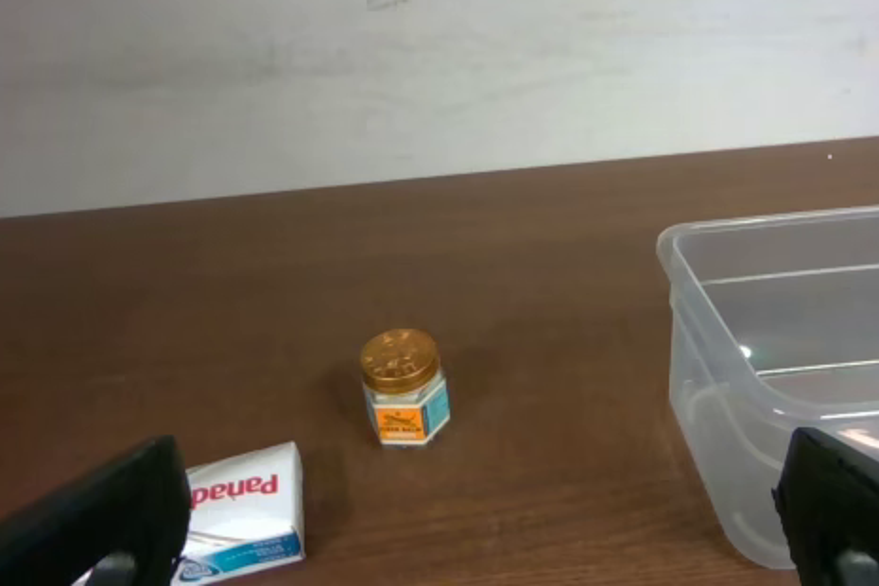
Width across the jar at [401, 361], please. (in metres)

0.038 m

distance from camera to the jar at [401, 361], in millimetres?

297 mm

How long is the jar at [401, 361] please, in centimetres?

5.9 cm

